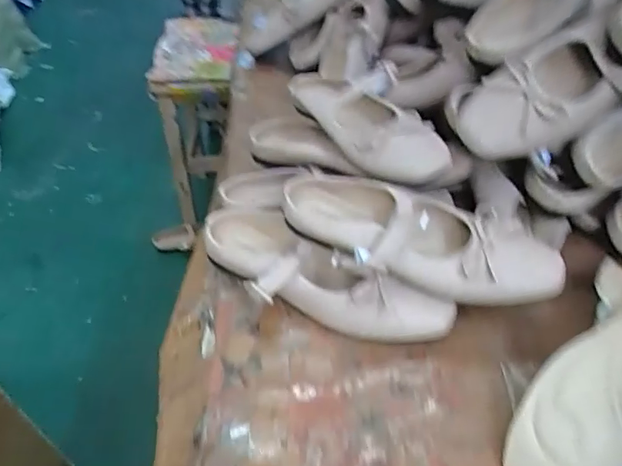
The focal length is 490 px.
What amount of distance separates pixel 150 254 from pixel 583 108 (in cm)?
127.4

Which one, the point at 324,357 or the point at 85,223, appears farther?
the point at 85,223

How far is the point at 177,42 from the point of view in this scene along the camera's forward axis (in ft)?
4.277

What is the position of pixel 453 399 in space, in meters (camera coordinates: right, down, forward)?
(0.116, 0.136, 0.398)

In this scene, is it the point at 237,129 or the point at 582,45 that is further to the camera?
the point at 237,129

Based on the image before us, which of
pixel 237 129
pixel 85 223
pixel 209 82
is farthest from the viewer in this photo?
pixel 85 223

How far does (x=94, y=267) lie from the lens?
57.91 inches

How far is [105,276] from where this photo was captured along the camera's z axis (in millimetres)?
1453

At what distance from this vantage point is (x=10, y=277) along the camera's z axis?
1471mm

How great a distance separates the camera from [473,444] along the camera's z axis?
37.6 cm

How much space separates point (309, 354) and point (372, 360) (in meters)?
0.055

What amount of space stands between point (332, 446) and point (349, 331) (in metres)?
0.096

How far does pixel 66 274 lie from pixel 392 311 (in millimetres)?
1332

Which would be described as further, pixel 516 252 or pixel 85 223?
pixel 85 223

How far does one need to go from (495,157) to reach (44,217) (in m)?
1.573

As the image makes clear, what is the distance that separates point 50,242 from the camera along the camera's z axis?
60.95 inches

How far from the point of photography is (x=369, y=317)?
1.359 ft

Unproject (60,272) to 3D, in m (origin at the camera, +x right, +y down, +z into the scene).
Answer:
(-0.762, 0.121, 1.476)

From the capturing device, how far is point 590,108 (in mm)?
433

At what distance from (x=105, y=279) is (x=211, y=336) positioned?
1.136 meters

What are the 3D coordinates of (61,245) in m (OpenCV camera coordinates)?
(-0.792, 0.040, 1.543)

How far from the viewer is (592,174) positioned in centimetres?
44.8

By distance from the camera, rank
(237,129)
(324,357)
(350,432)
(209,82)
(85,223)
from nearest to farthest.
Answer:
(350,432) → (324,357) → (237,129) → (209,82) → (85,223)
